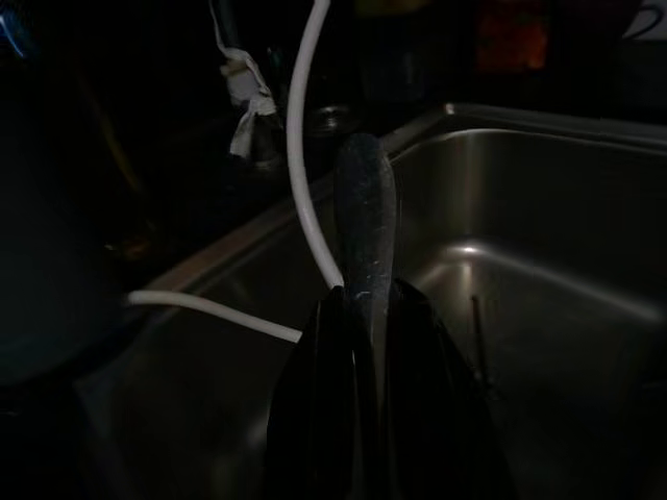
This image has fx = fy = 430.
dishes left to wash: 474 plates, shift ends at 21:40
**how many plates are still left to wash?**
there are 474 plates left to wash.

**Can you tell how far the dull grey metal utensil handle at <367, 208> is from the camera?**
101 mm or so.

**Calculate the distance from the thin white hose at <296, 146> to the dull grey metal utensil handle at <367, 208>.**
Close to 198 mm.

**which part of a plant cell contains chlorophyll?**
the chloroplast

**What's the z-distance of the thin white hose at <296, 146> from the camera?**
The depth is 287 mm.

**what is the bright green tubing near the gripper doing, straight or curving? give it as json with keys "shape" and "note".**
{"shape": "curving", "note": "the tubing is white, not bright green"}

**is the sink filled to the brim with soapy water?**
no, it isn't filled with soapy water.

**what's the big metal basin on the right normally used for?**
washing dishes

